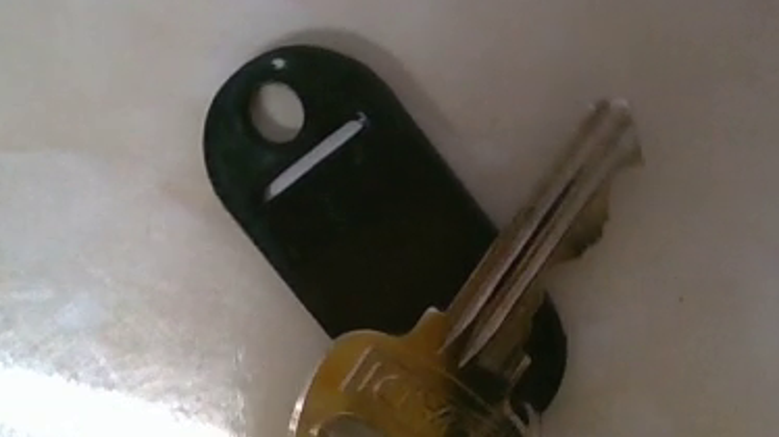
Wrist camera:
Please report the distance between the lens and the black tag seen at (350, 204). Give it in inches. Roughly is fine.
around 3 inches
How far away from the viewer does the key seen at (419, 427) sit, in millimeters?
around 87 millimeters
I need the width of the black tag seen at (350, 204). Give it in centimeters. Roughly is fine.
around 2 centimeters
